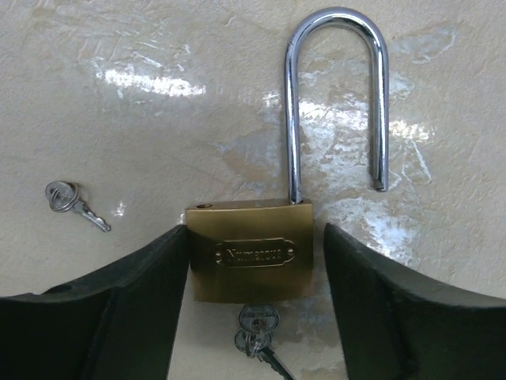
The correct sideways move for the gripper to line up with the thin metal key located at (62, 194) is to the left.
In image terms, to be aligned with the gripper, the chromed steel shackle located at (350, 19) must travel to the left.
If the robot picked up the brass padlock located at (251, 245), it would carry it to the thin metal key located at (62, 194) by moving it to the left in the frame.
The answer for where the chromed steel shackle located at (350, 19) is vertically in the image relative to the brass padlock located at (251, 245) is up.
